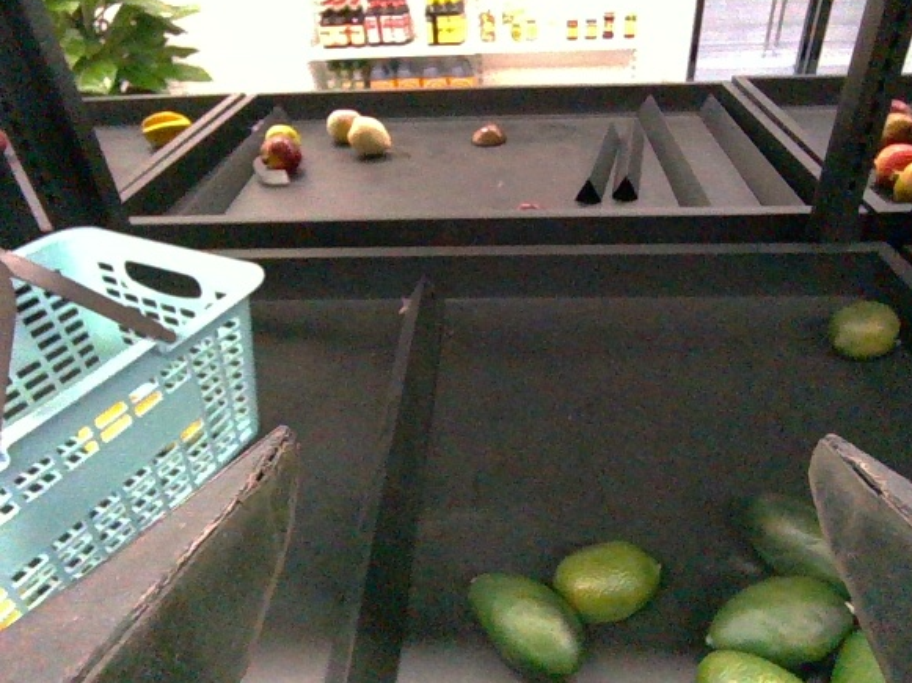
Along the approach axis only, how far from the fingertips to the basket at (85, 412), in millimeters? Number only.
234
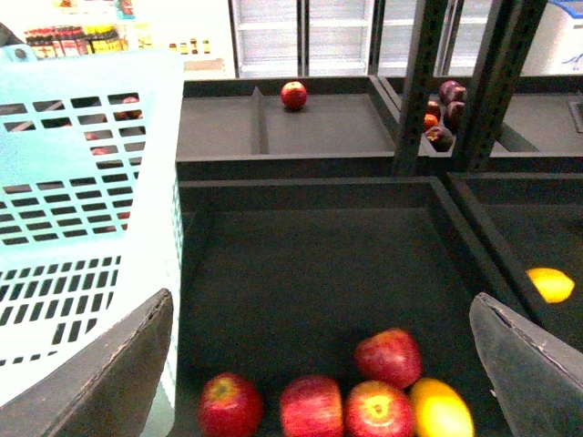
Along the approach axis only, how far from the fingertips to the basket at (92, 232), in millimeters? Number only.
258
